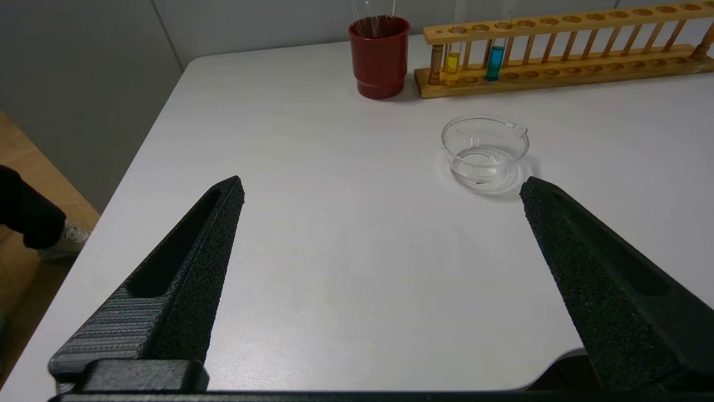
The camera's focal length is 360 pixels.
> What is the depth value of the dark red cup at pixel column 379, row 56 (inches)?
Roughly 18.3 in
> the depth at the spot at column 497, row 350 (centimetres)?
Roughly 26.4 cm
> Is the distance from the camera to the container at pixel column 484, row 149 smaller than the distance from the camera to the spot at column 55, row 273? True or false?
True
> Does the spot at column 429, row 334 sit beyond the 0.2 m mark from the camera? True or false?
True
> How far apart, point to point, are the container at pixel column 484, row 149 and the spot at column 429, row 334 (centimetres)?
Roughly 23.0 cm
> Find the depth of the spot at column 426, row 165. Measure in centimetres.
Roughly 40.9 cm
